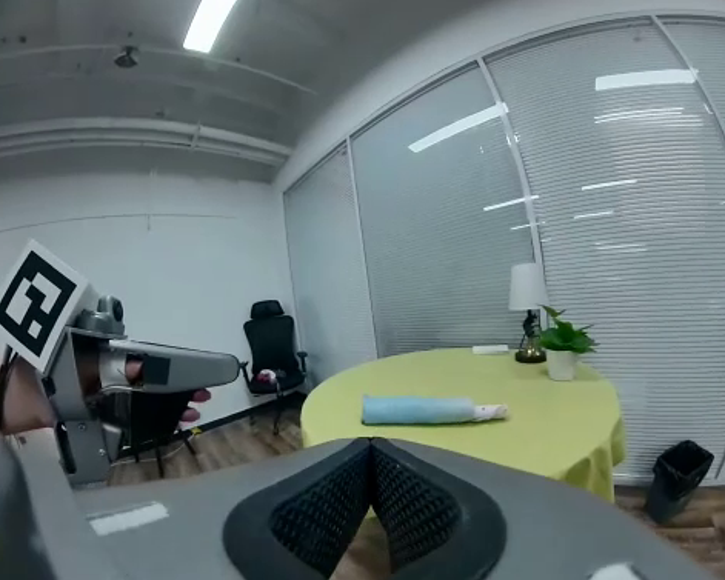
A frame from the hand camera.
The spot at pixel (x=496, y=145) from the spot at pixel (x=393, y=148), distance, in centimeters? around 68.7 cm
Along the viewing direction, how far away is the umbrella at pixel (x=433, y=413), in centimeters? around 44.6 cm
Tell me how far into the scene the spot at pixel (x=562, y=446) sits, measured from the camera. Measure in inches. around 10.8 in
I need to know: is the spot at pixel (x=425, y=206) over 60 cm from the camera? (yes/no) yes
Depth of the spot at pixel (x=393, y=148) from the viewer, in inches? around 58.1 in
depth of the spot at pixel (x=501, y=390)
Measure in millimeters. around 572 mm
